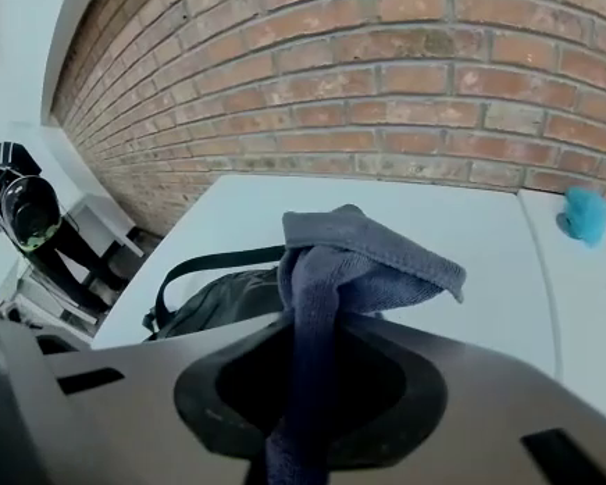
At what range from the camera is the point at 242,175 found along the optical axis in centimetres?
59.8

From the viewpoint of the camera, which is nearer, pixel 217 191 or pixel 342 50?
pixel 342 50

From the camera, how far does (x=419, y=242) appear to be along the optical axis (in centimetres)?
32.5

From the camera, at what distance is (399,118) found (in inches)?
12.42

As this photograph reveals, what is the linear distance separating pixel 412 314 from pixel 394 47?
15.82 inches

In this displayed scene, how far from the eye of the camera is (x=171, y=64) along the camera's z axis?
1.217 ft

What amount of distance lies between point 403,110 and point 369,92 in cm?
7.1

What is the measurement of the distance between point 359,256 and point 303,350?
2.16 inches

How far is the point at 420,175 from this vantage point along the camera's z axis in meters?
0.390

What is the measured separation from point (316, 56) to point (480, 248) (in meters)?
0.433

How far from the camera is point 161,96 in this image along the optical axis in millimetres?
467

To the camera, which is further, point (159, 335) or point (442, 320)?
point (159, 335)

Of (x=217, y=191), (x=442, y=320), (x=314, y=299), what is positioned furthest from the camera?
(x=217, y=191)

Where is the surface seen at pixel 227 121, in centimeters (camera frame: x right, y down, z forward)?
(-19.9, -30.4, 46.6)

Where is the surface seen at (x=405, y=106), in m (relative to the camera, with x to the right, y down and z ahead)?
(0.179, -0.233, 0.294)

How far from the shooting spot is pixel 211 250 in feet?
1.431

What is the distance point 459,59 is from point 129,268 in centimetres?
236.3

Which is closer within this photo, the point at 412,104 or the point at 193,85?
the point at 412,104

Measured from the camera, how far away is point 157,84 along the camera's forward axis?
433 mm

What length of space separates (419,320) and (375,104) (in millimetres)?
357

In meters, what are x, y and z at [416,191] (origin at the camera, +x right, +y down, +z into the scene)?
(0.236, -0.102, 0.392)

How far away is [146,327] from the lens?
0.325 metres

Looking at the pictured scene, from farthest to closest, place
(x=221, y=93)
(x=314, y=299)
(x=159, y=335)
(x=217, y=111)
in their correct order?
1. (x=217, y=111)
2. (x=221, y=93)
3. (x=159, y=335)
4. (x=314, y=299)
